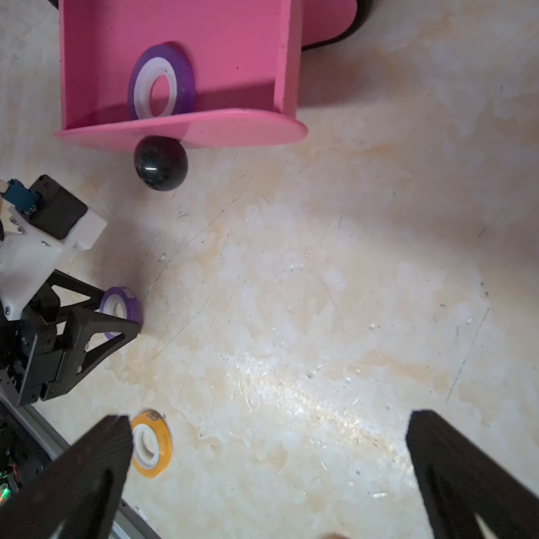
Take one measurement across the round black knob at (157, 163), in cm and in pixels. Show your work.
Real size ≈ 3.0 cm
Edge pixels: (134, 163), (187, 163)
Apparent size = 187 - 134 = 53 px
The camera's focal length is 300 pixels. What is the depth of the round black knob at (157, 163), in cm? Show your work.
Depth = focal length × real size / apparent size = 300 × 3.0 / 53 = 17.0 cm
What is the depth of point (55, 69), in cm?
41.0
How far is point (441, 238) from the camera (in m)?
0.18
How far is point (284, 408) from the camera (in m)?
0.23
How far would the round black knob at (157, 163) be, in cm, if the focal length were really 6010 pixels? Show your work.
Depth = focal length × real size / apparent size = 6010 × 3.0 / 53 = 340.2 cm
